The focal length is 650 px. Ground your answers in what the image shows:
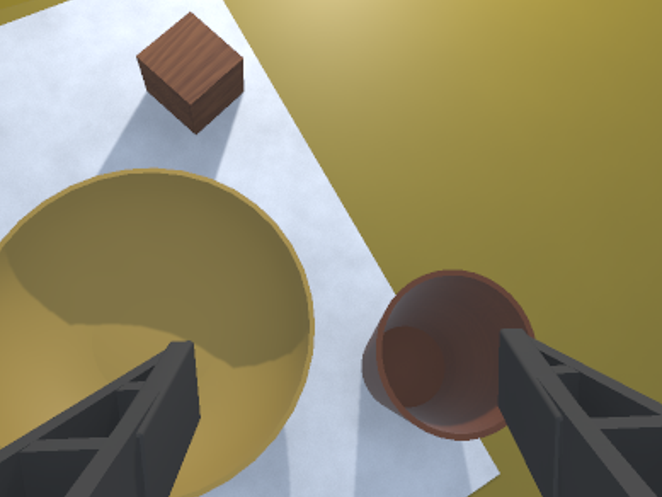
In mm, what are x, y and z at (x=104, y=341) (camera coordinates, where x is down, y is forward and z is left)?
(56, 396, 136)

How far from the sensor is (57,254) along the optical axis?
1.274 feet

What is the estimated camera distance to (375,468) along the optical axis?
402mm

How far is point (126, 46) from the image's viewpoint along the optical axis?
1.469 ft

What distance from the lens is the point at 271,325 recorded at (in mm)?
398

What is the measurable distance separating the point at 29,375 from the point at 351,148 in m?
0.24

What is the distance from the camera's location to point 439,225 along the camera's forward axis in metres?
0.45

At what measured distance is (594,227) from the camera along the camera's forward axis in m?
0.46

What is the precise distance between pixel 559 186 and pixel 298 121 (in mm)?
194

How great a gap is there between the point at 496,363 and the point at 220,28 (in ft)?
0.98

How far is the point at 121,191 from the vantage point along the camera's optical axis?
38.7cm

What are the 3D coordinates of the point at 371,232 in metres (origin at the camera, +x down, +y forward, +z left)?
(-0.011, 0.439, -0.028)

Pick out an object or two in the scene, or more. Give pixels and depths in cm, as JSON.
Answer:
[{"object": "bowl", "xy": [136, 297], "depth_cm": 40.5}, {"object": "block", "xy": [193, 72], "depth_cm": 39.9}, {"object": "cup", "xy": [443, 353], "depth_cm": 41.8}]

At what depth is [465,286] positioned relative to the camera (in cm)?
33.5

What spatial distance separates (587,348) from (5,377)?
36.1cm
